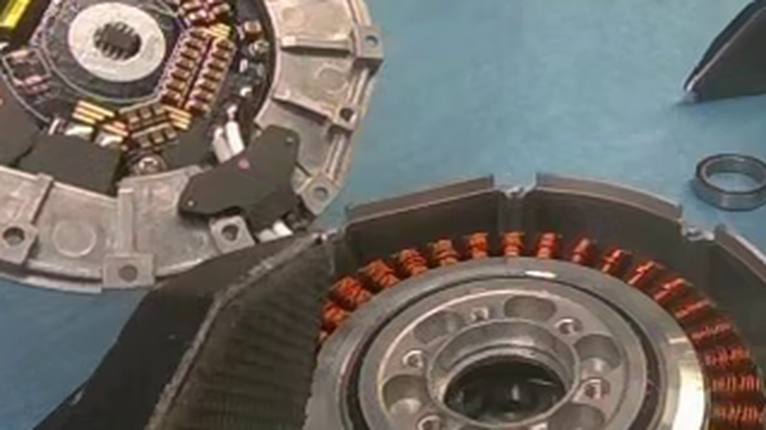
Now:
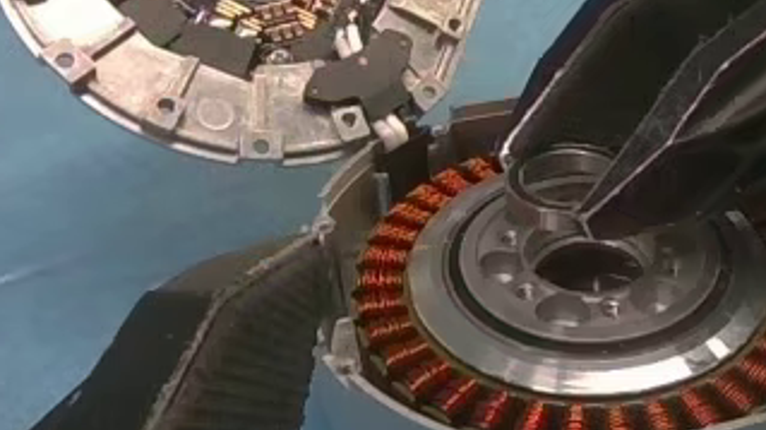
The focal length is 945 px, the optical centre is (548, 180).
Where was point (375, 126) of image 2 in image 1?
[261, 236]
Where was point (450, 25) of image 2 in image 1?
[341, 114]
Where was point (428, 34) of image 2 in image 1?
[318, 127]
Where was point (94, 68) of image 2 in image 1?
out of view
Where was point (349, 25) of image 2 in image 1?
[228, 122]
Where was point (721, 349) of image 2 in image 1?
out of view
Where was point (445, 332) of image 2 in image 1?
out of view
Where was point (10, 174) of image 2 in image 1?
out of view
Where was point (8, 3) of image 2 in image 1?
out of view
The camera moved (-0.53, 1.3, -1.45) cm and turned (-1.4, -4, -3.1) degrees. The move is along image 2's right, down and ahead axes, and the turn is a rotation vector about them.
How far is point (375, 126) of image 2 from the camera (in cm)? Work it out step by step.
In image 1: (261, 236)
Lens distortion: small
Without the rotation = (261, 236) rotated by (1.4, 4, 3.1) degrees = (330, 199)
Disparity in y = 199 − 126 = 73 px
Pixels from centre = 199 − 180 = 19 px
Depth = (focal length × move down − pixels from centre × move ahead) ÷ disparity = (945 × 1.3 − 19 × (-1.45)) ÷ 73 = (1228.5 − (-27.55)) ÷ 73 = 1256.05 ÷ 73 = 17.2 cm
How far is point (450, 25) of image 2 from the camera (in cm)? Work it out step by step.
In image 1: (341, 114)
Lens distortion: small
Without the rotation = (341, 114) rotated by (1.4, 4, 3.1) degrees = (413, 83)
Disparity in y = 83 − 25 = 58 px
Pixels from centre = 83 − 180 = -97 px
Depth = (focal length × move down − pixels from centre × move ahead) ÷ disparity = (945 × 1.3 − (-97) × (-1.45)) ÷ 58 = (1228.5 − 140.65) ÷ 58 = 1087.85 ÷ 58 = 18.8 cm
